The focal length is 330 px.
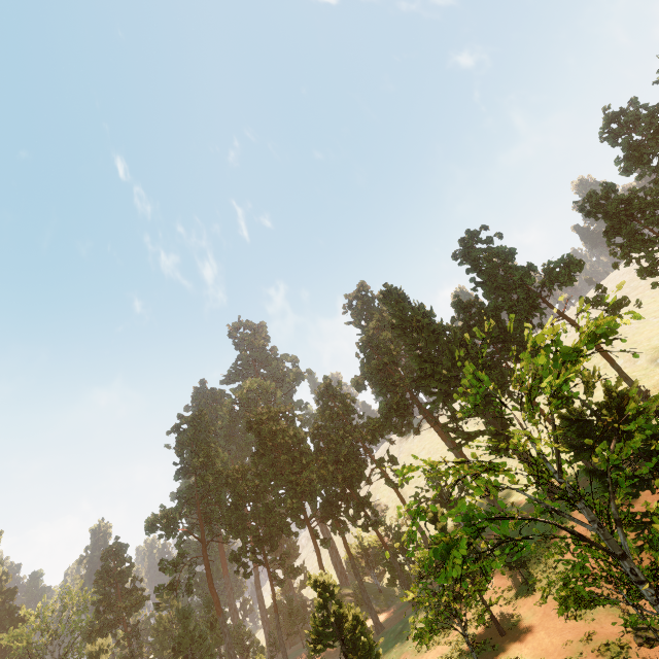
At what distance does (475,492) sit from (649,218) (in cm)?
3849

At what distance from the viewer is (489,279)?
42688 mm

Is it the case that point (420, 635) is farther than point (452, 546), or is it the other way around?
point (420, 635)

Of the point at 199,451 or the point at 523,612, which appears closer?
the point at 523,612

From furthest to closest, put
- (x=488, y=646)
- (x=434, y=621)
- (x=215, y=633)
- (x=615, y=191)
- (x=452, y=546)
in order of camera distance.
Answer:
(x=215, y=633) > (x=615, y=191) > (x=488, y=646) > (x=434, y=621) > (x=452, y=546)

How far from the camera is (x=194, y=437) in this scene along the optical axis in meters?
51.9

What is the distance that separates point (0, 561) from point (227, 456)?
191 ft

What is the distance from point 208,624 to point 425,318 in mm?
54844

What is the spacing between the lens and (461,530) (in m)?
9.86

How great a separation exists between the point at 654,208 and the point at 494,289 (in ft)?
51.3

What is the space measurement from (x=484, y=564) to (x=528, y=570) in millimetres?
23832

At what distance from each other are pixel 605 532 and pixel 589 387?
1175 centimetres

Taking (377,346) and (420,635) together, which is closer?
(420,635)

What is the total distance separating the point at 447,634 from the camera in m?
27.6

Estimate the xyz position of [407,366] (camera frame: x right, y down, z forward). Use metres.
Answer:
(12.08, 5.68, 51.22)

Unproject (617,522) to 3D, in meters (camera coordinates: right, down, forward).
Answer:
(9.57, 6.42, 10.96)

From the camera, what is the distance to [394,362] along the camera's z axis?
4875 cm

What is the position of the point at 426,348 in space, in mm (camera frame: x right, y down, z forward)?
(13123, 2569, 44438)

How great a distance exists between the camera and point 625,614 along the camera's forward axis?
20.1m

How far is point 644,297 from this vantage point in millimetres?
76312

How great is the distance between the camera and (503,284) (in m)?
39.9

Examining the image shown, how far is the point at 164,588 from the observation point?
4062cm

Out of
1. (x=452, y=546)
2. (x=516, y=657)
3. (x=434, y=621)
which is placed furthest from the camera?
(x=516, y=657)
